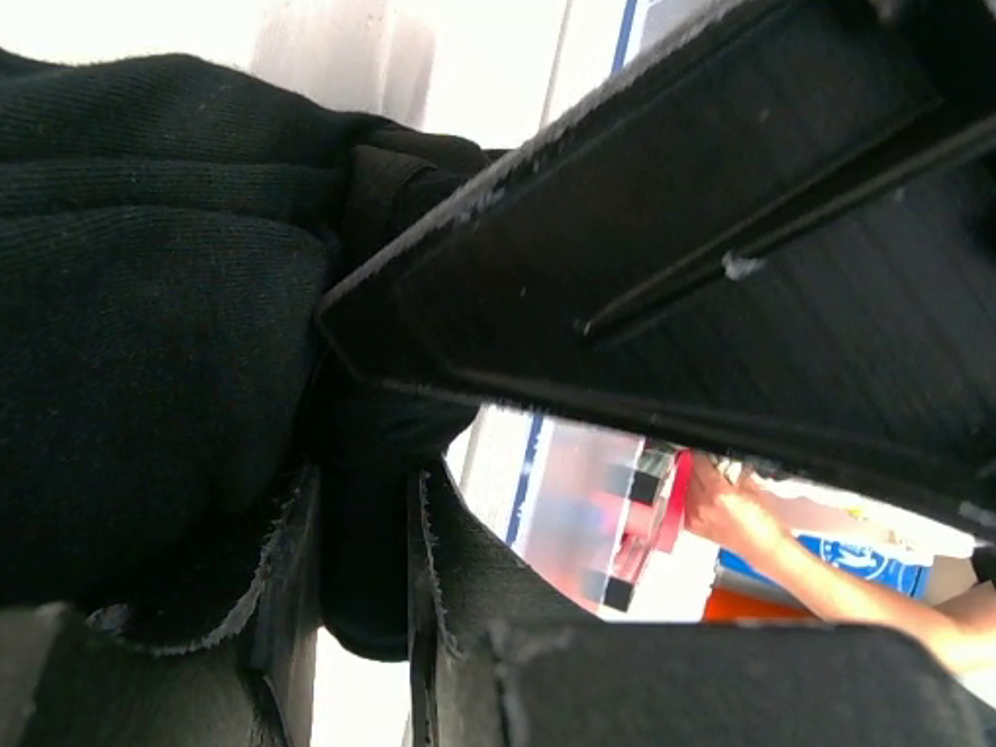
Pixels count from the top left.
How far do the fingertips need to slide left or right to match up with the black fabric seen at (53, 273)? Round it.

1in left

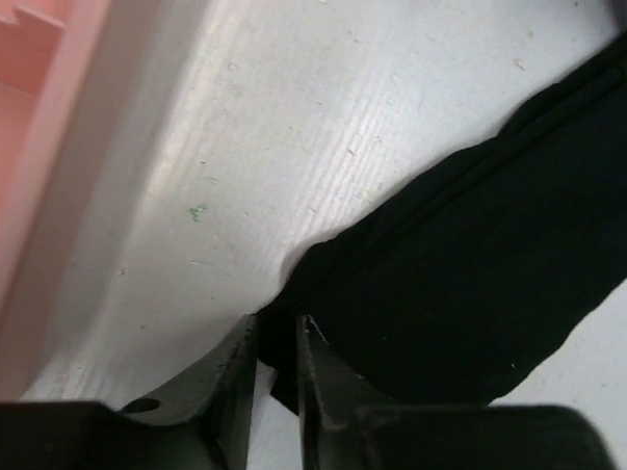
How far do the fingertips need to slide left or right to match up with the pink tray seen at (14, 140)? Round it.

3in left

